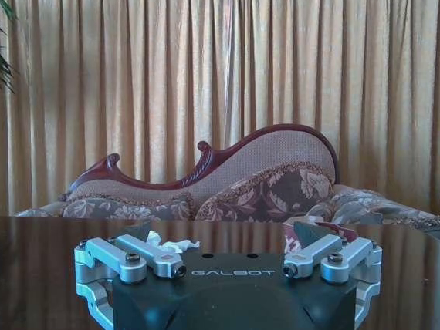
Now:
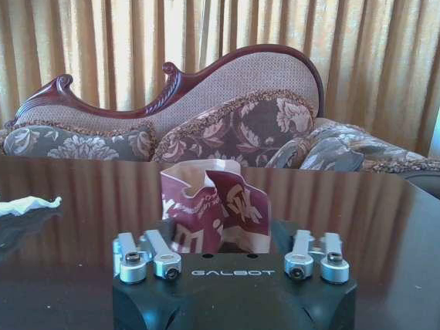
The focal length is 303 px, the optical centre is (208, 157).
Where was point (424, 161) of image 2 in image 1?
[434, 218]
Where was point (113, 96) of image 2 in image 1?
[148, 171]
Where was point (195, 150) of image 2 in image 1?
[231, 216]
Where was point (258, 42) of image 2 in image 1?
[274, 121]
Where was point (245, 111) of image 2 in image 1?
[272, 181]
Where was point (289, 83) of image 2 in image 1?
[308, 156]
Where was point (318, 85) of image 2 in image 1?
[332, 156]
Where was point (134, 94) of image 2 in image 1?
[167, 169]
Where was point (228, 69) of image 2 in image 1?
[254, 145]
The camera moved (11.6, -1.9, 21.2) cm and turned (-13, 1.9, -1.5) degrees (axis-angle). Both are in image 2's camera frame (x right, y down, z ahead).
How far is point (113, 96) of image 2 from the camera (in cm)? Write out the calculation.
Match in image 1: (148, 171)
Lens distortion: small
Corrected for the turn = (148, 171) rotated by (13, -1.9, 1.5) degrees = (137, 100)
Shift in x = 137 - 113 = 24 px
Pixels from centre = 137 - 208 = -71 px
Depth = (focal length * move right - pixels from centre * move ahead) / shift = (303 * 11.6 - (-71) * 21.2) / 24 = (3514.8 - (-1505.2)) / 24 = 5020 / 24 = 209.2 cm
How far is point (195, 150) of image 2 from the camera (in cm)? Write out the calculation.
Match in image 1: (231, 216)
Lens distortion: small
Corrected for the turn = (231, 216) rotated by (13, -1.9, 1.5) degrees = (220, 147)
Shift in x = 220 - 195 = 25 px
Pixels from centre = 220 - 208 = 12 px
Depth = (focal length * move right - pixels from centre * move ahead) / shift = (303 * 11.6 - 12 * 21.2) / 25 = (3514.8 - 254.4) / 25 = 3260.4 / 25 = 130.4 cm
